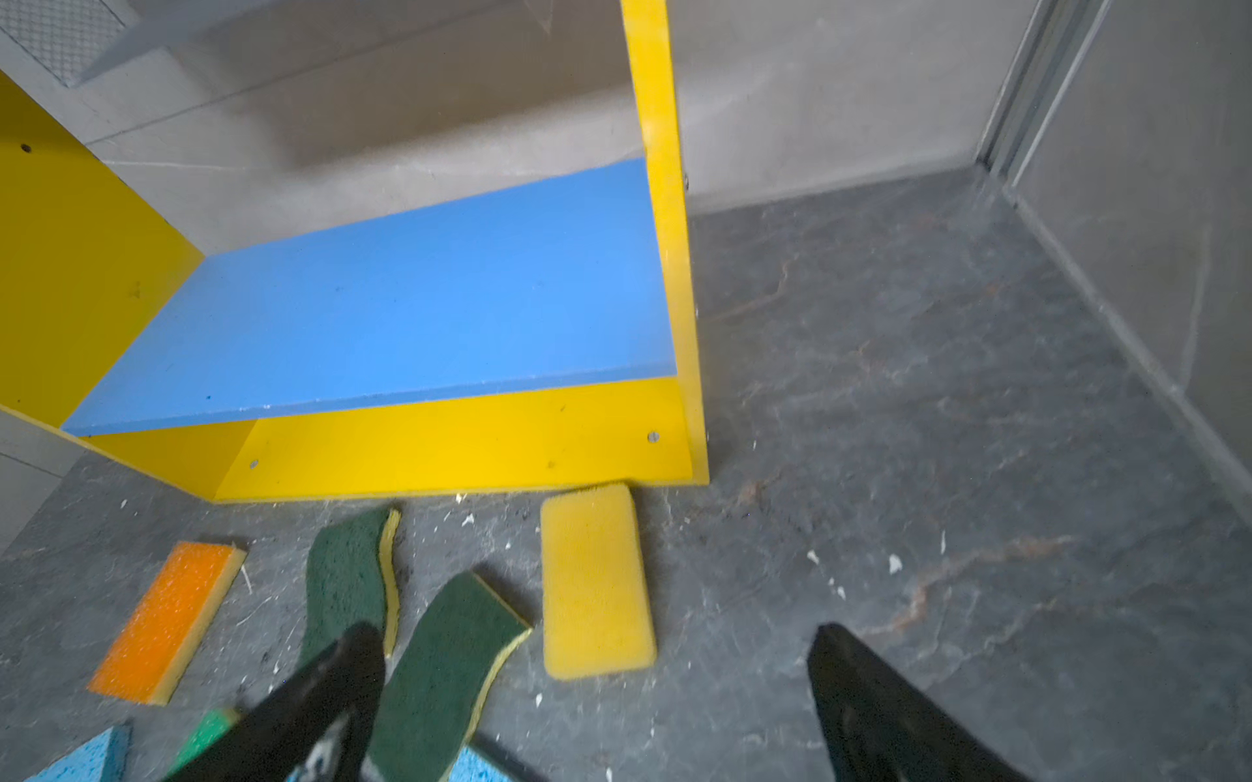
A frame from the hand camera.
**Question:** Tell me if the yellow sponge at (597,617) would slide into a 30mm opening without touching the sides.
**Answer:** No.

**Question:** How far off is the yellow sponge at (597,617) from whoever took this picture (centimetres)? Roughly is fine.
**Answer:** 28cm.

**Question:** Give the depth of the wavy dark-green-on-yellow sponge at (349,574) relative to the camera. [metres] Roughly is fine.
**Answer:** 0.35m.

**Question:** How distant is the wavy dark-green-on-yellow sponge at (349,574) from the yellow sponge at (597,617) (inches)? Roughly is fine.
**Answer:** 8in.

